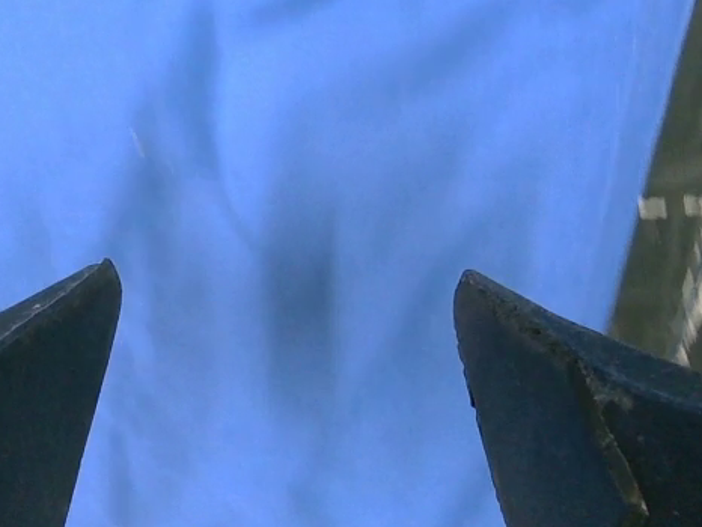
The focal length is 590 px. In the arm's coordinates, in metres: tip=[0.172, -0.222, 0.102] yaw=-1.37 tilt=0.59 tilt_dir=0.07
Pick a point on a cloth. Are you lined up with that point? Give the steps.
Cloth: pixel (309, 80)
Spot straight below the gripper: (268, 199)
Gap right in the picture: about 0.015 m
Gap up in the picture: about 0.044 m
Picture right, in the arm's axes = (cos(yaw), sin(yaw)) = (cos(-1.37), sin(-1.37)) = (0.199, -0.980)
Picture up, in the arm's axes = (-sin(yaw), cos(yaw)) = (0.980, 0.199)
Move = gap right * picture right + gap up * picture up = 0.015 * (0.199, -0.980) + 0.044 * (0.980, 0.199) = (0.046, -0.006) m
New position = tip + move = (0.172, -0.222) + (0.046, -0.006) = (0.218, -0.228) m
Length of the move = sqrt(0.046^2 + (-0.006)^2) = 0.046 m
Lined up (within 0.02 m)? 0.046 >= 0.02, so no
